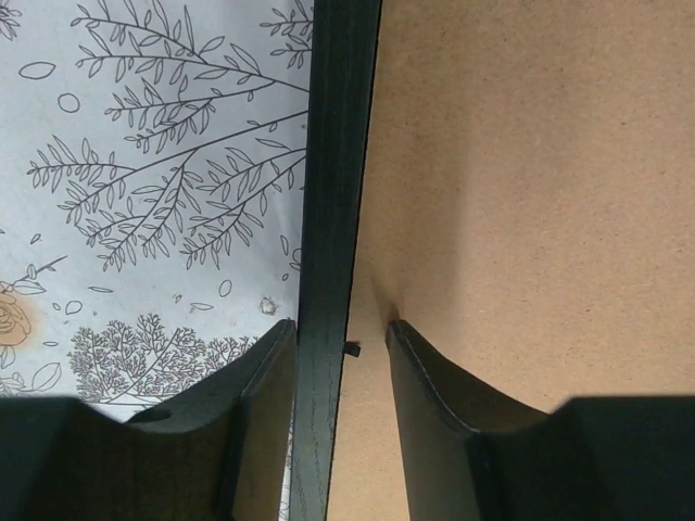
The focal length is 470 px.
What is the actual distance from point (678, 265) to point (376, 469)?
12.7cm

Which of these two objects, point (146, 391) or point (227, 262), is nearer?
point (227, 262)

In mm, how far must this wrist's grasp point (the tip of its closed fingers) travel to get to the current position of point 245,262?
39

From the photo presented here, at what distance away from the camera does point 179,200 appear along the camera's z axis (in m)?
0.148

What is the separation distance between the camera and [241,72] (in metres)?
0.129

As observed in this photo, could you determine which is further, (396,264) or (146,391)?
(146,391)

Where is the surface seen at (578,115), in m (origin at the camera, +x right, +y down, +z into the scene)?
(0.058, -0.037, 0.117)

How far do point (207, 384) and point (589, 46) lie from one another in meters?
0.115

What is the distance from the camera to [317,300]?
0.146m

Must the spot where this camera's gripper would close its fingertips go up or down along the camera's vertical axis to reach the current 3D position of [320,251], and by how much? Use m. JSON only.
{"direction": "up", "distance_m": 0.023}

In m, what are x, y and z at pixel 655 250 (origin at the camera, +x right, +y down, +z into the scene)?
(0.088, -0.003, 0.132)

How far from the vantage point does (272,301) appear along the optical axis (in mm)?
162

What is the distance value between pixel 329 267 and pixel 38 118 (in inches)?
3.85

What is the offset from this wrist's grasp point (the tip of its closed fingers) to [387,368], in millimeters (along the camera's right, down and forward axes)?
(14, 17, 10)

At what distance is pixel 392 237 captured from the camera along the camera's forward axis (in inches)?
5.39

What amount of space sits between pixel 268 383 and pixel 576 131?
3.84 inches

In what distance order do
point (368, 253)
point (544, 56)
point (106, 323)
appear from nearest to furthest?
1. point (544, 56)
2. point (368, 253)
3. point (106, 323)

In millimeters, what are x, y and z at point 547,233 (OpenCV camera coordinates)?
(57, -8, 132)

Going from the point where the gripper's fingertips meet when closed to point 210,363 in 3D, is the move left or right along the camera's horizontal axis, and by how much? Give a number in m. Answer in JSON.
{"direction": "left", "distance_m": 0.052}

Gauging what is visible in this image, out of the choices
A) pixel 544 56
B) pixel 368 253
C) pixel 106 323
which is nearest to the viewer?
pixel 544 56

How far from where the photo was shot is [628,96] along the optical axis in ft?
0.374

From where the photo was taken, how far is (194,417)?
7.0 cm

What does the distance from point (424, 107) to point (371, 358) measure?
8.2 centimetres

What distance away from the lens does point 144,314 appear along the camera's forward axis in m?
0.169

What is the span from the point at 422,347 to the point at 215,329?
0.087 meters

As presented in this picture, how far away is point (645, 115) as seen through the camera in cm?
11.6
